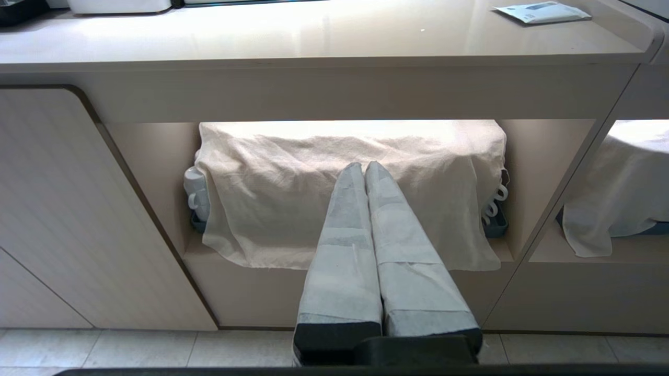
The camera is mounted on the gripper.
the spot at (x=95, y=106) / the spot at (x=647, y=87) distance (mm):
836
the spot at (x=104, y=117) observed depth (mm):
550
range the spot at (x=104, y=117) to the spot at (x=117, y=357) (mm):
860
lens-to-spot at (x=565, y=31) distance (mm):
516
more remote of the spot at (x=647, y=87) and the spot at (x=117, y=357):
spot at (x=117, y=357)
